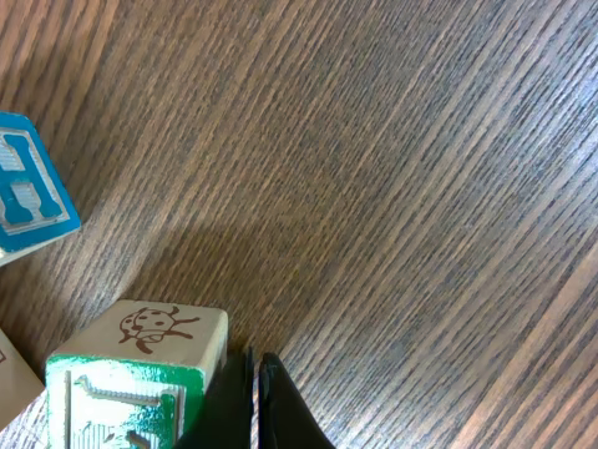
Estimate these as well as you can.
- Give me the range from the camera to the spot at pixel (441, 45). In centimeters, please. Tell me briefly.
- From the viewpoint of this photo, the spot at pixel (441, 45) is 9.2 cm away.
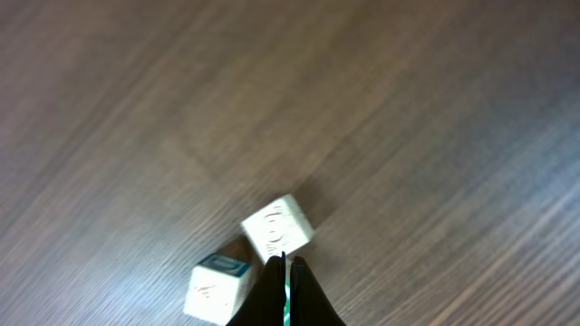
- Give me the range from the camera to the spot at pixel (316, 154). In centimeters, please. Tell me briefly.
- From the viewpoint of this photo, the spot at pixel (316, 154) is 20.0 cm away.
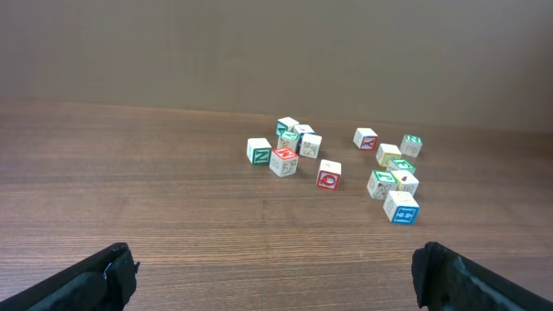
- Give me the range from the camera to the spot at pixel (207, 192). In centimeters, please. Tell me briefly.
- From the viewpoint of this photo, the spot at pixel (207, 192) is 38.4 cm away.
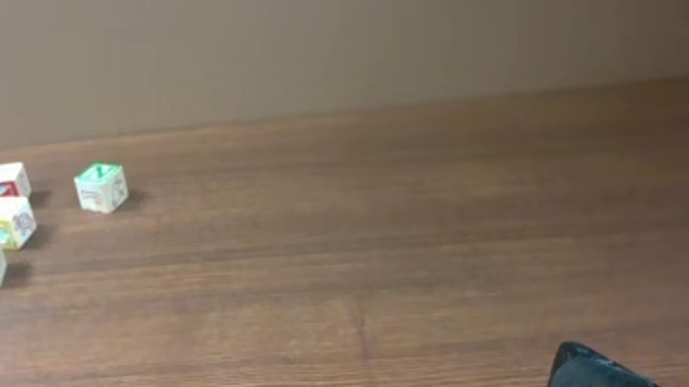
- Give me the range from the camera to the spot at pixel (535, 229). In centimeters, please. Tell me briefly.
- From the viewpoint of this photo, the spot at pixel (535, 229) is 45.0 cm away.
